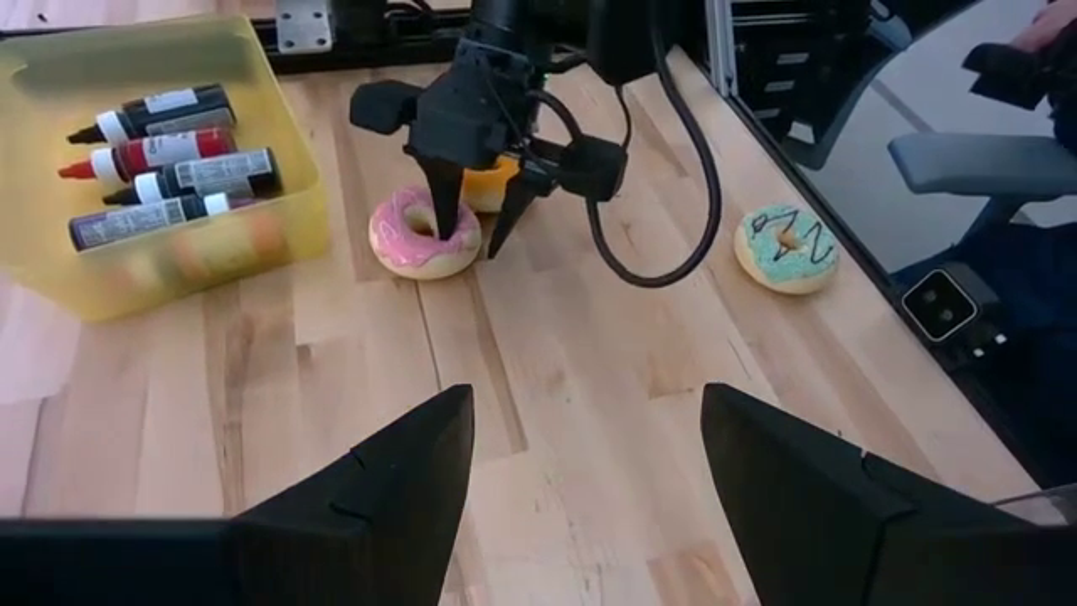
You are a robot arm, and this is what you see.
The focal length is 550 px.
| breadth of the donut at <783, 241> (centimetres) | 7.7 |
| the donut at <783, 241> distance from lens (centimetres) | 42.5 |
